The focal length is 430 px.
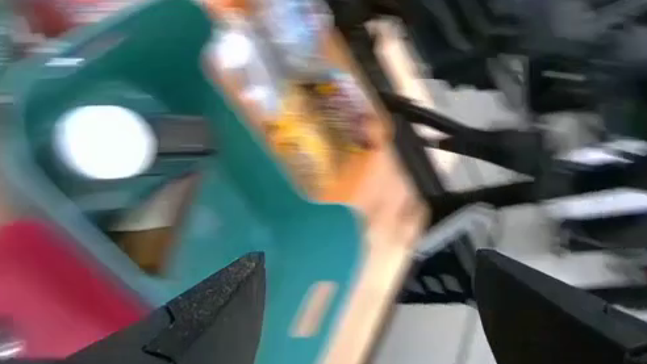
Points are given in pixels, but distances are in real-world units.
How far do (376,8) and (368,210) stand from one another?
0.28 metres

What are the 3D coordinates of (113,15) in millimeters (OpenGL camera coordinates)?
(-127, 101, -262)

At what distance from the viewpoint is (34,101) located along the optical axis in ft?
0.85

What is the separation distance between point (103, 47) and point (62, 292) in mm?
177

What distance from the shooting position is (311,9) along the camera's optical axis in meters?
0.45

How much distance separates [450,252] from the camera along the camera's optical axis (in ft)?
2.60

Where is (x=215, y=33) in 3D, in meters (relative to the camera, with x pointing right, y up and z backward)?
(-0.085, 0.116, -0.337)

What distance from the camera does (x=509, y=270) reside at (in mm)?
89

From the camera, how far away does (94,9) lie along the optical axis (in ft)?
1.08

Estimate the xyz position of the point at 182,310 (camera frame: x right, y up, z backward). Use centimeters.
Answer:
(-2.4, -2.2, -7.2)

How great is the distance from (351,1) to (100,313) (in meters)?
0.50

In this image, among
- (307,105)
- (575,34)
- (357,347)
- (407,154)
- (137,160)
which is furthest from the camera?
(407,154)

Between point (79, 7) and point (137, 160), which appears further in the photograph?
point (79, 7)

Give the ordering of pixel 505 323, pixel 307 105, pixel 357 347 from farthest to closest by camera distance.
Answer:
pixel 357 347 > pixel 307 105 > pixel 505 323

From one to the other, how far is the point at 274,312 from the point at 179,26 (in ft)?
0.85

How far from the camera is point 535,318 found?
7.8 centimetres

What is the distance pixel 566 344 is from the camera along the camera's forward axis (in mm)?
69

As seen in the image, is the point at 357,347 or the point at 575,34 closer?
the point at 575,34

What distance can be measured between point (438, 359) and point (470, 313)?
0.53 m

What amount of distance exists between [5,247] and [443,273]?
0.71 meters

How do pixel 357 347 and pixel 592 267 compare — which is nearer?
pixel 357 347

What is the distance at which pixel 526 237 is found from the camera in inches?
150.54

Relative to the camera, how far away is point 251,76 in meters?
0.44
